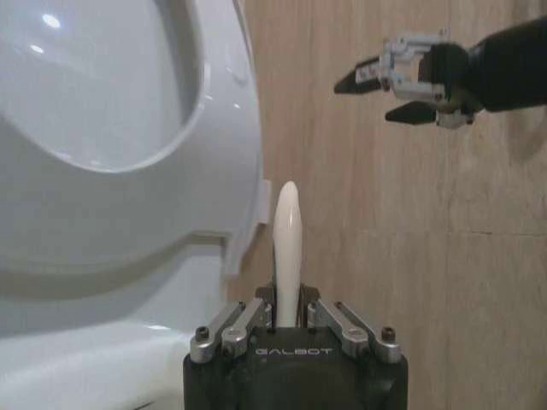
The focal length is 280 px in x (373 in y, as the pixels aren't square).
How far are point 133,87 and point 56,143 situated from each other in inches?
3.79

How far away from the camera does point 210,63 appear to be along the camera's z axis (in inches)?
12.44

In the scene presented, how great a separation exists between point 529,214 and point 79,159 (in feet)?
2.002

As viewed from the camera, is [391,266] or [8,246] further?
[391,266]

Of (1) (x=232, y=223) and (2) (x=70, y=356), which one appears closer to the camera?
(2) (x=70, y=356)

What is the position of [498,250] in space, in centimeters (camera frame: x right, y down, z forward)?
(35.7, 5.3, 44.5)

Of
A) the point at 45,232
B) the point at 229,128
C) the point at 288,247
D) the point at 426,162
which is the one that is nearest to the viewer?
the point at 288,247

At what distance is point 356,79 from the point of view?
0.272 metres

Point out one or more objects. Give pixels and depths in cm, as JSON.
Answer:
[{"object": "white-handled toilet brush", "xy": [287, 252], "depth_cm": 17.5}]

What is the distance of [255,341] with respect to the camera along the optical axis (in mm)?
121

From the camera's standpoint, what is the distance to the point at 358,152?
599mm

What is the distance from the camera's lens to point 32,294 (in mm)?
219

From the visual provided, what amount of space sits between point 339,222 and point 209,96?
15.43 inches

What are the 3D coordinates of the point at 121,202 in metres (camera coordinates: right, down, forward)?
(-0.140, -0.004, 0.245)

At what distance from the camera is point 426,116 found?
0.326 meters

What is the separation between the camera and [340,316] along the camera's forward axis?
5.20 inches

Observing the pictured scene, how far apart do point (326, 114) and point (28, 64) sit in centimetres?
53.5

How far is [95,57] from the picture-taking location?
0.983 ft
